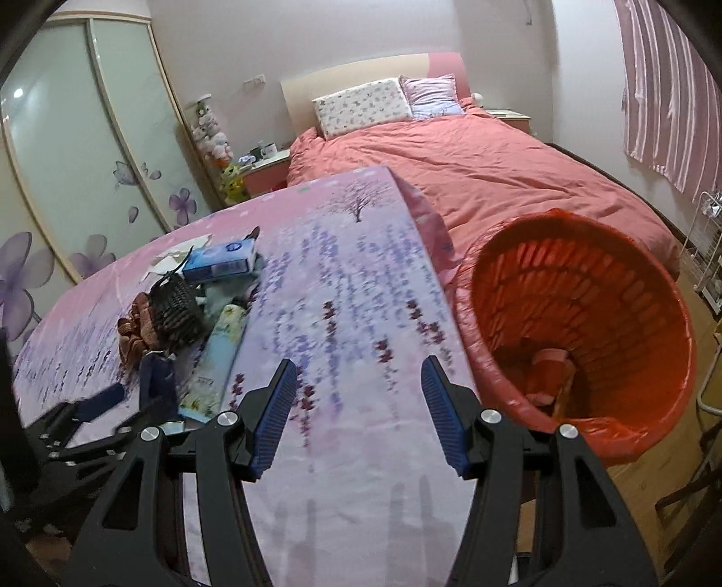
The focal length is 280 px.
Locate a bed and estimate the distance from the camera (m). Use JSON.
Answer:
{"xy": [474, 181], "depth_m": 0.912}

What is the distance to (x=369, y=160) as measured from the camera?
1.274 metres

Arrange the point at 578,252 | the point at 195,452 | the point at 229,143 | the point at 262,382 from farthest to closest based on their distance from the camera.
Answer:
the point at 229,143
the point at 578,252
the point at 262,382
the point at 195,452

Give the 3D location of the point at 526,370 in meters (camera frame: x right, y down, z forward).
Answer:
(0.269, 0.124, 0.384)

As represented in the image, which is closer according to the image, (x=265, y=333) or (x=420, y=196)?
(x=265, y=333)

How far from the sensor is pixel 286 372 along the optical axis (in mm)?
108

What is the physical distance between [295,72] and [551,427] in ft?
7.962

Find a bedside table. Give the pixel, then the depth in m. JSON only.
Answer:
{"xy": [266, 170], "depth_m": 1.840}

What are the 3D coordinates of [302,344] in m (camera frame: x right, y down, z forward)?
(-0.045, 0.039, 0.213)

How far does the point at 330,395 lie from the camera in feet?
0.583

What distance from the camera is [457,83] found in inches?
67.42

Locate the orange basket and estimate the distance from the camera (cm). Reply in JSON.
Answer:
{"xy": [587, 280], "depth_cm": 28.6}

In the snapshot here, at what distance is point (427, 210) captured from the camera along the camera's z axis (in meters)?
0.493

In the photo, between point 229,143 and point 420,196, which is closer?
point 420,196

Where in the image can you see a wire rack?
[709, 253]

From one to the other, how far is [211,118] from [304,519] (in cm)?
237.6

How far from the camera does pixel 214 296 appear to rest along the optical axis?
241 mm

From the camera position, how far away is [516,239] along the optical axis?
29.0 centimetres

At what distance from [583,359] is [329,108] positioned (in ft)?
6.782

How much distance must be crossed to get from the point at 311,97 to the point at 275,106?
0.312 m

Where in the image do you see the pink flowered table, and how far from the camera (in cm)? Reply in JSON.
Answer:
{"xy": [361, 271], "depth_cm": 25.9}

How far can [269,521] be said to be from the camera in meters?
0.120
